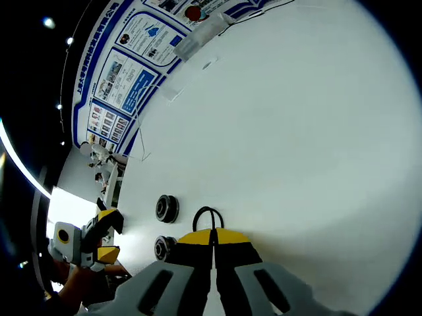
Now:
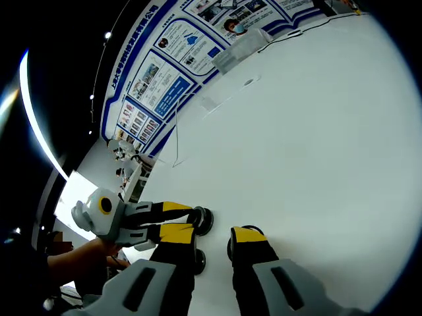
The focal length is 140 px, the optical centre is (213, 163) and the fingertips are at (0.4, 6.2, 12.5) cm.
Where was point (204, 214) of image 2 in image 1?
[169, 201]
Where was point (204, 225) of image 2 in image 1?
[169, 212]
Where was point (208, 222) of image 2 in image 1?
[173, 209]
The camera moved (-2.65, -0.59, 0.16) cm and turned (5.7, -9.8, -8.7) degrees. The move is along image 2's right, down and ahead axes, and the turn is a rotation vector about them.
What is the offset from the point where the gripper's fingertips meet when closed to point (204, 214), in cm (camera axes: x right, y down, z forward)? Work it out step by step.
Match in image 1: (169, 201)
Lens distortion: too large to triangulate
Depth ≈ 18.2 cm
Right of the camera ≈ -1.2 cm
Down from the camera ≈ 7.0 cm
Offset = (right, down, depth) − fingertips = (-1.2, 7.0, 18.2) − (0.4, 6.2, 12.5) = (-1.6, 0.8, 5.7) cm
Between the fingers? no
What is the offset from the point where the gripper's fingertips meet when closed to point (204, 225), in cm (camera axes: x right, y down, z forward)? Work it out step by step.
Match in image 1: (169, 212)
Lens distortion: too large to triangulate
Depth ≈ 17.4 cm
Right of the camera ≈ -1.3 cm
Down from the camera ≈ 8.4 cm
Offset = (right, down, depth) − fingertips = (-1.3, 8.4, 17.4) − (0.4, 6.2, 12.5) = (-1.7, 2.2, 4.9) cm
Between the fingers? no
